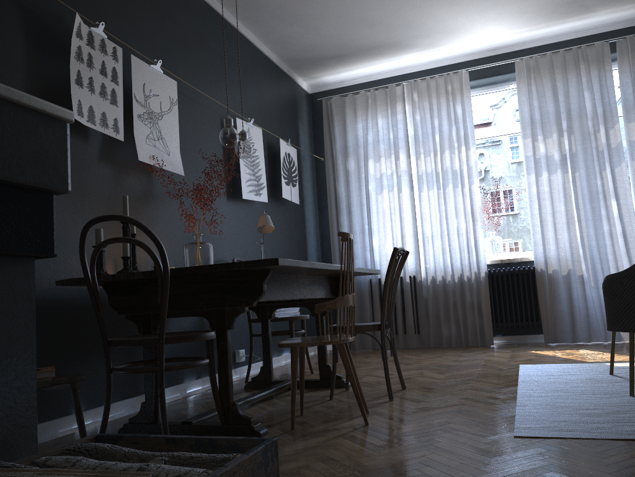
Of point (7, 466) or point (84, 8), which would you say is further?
point (84, 8)

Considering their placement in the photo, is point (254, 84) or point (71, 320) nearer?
point (71, 320)

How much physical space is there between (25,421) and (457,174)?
16.6ft

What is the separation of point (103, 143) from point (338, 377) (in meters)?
1.96

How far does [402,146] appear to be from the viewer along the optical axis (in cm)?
582

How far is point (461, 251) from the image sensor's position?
17.9 feet

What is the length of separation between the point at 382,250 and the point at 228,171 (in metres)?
2.05

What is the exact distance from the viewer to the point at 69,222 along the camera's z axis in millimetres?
2795

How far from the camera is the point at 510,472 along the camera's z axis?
1.64 meters

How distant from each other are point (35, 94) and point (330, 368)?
2243mm

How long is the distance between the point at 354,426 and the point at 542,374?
1.61 metres

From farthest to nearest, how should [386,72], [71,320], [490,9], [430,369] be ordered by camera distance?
[386,72] → [490,9] → [430,369] → [71,320]

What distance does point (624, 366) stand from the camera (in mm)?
3510

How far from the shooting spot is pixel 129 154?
329 centimetres

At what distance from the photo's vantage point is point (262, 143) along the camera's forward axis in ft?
15.9

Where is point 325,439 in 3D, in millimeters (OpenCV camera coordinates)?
(33, 761, 2183)

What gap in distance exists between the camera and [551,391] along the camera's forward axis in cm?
283

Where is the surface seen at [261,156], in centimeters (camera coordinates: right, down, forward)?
(-49, -79, 479)

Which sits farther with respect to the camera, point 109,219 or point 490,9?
point 490,9

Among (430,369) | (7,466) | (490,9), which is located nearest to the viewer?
(7,466)

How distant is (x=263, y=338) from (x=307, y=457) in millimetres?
1744

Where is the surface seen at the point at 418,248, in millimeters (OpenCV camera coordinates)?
(1031, 8, 5625)

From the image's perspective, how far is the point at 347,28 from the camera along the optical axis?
5030 mm
